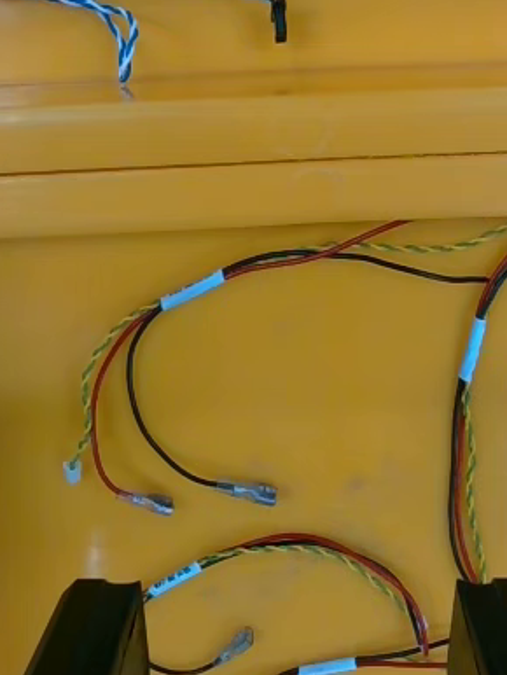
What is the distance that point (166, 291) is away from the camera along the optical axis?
238 millimetres

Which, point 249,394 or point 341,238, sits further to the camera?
point 249,394

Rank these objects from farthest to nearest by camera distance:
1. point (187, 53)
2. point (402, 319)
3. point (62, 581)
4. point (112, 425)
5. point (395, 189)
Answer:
point (62, 581) → point (112, 425) → point (402, 319) → point (187, 53) → point (395, 189)

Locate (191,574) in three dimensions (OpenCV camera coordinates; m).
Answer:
(-0.023, 0.091, 0.279)

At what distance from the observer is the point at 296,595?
11.18 inches

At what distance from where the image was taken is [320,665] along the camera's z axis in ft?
0.969

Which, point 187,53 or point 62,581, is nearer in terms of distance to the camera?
point 187,53

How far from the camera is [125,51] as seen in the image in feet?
0.671

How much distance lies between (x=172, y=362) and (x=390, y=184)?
117mm

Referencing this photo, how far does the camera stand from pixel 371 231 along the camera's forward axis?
22.6 cm

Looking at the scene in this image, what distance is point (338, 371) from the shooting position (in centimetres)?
24.7

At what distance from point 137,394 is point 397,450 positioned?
0.097m

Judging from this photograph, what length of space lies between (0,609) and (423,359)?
0.196m

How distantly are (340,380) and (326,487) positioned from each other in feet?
0.145

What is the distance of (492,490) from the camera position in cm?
26.2

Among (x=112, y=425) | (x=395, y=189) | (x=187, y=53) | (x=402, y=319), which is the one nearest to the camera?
(x=395, y=189)

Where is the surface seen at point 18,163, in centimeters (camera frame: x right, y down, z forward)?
(-5.5, -4.1, 16.2)

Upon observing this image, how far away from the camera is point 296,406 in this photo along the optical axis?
0.829ft

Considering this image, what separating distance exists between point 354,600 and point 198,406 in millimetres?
104

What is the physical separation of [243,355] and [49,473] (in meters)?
0.087

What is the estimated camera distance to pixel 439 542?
0.272 m

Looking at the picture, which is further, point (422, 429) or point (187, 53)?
point (422, 429)

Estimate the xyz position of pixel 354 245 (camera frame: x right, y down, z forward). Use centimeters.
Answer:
(3.4, -3.1, 22.9)
